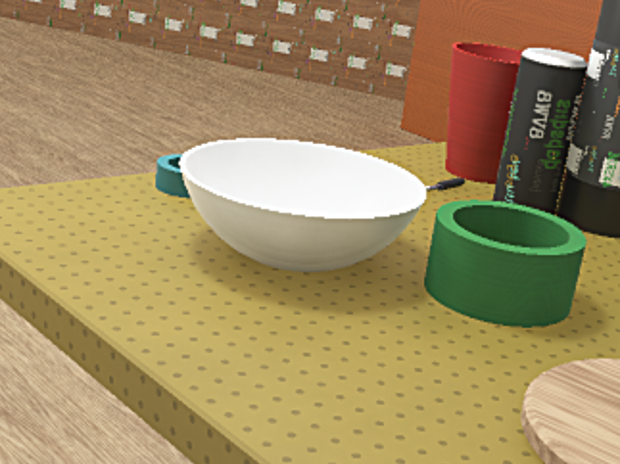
Measured from the camera, the can located at <540, 129> is 0.75 metres away.
The camera depth at the bowl located at <300, 190> is 0.71 metres.
The spot at pixel <526, 344> lies at roughly 0.56 metres from the camera.
The spot at pixel <521, 154> and the spot at pixel <20, 386> differ in depth, and the closer of them is the spot at pixel <521, 154>.
Depth-wise, of the spot at pixel <14, 173> and the spot at pixel <530, 244>, the nearer is the spot at pixel <530, 244>.
From the look of it, the spot at pixel <340, 183> is 0.70 metres from the camera.
In the real scene, the can located at <540, 129> and the bowl located at <300, 190> are separated by 0.20 metres, point to point.
The distance from the spot at pixel <530, 244> to the spot at pixel <14, 173> is 2.20 metres.
